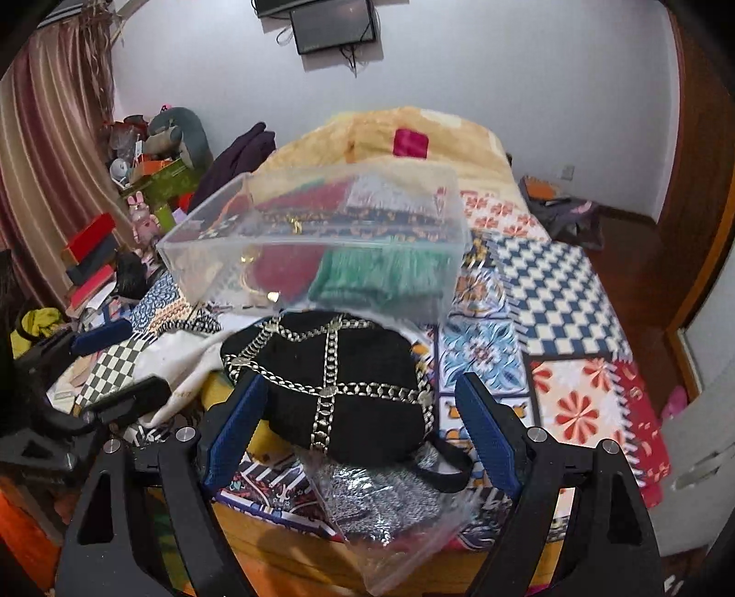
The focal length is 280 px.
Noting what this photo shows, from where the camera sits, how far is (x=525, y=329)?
200mm

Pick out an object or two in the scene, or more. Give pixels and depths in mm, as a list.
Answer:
- peach blanket [391, 138]: 613 mm

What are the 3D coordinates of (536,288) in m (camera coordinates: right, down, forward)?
(0.167, -0.015, 0.230)

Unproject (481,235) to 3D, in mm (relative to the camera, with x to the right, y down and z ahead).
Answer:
(137, -78, 294)

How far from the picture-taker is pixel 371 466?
0.114 metres

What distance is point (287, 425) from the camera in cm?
11.1

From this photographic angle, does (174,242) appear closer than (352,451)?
No

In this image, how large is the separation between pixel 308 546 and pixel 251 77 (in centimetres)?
181.4

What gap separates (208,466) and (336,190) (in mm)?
306

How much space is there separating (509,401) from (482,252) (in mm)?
165

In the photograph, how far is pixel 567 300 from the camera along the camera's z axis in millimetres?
215

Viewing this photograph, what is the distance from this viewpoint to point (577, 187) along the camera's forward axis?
48.24 inches

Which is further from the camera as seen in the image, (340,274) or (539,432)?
(340,274)

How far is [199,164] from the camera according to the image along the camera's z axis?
1417 mm

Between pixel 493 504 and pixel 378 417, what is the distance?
0.290 feet

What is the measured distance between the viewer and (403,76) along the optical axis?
105.7cm

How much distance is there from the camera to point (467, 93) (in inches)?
41.44
